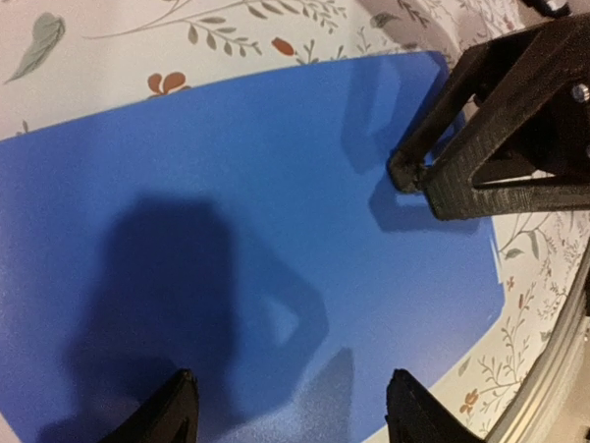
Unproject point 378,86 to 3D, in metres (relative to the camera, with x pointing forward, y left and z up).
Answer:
(0.134, -0.036, 0.058)

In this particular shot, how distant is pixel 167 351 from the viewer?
0.094 meters

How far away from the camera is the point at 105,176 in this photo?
0.087 m

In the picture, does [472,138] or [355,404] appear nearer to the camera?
[472,138]

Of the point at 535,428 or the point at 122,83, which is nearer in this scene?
the point at 122,83

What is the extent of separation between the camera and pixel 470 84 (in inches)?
4.85

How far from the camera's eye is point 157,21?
0.308 ft

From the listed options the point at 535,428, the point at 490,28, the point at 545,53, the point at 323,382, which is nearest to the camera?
the point at 545,53

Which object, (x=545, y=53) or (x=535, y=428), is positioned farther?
(x=535, y=428)

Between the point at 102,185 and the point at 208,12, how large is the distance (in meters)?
0.071

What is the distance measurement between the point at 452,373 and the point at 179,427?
0.487 feet

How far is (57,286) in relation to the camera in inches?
3.15

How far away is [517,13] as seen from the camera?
22.2 centimetres

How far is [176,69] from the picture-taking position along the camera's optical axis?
0.098 m

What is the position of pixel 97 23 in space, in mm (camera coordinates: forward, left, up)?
(85, 66, 66)

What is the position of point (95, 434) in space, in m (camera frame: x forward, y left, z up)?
(0.081, 0.065, -0.071)

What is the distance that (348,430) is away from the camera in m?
0.126

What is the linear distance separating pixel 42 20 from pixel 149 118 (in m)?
0.056

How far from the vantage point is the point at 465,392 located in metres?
0.168

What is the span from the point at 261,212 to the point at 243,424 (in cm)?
7.7

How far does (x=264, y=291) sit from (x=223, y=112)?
0.061m

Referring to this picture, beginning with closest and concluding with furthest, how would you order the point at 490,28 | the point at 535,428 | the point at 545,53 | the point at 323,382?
1. the point at 545,53
2. the point at 323,382
3. the point at 490,28
4. the point at 535,428

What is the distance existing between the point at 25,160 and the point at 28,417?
0.271 ft
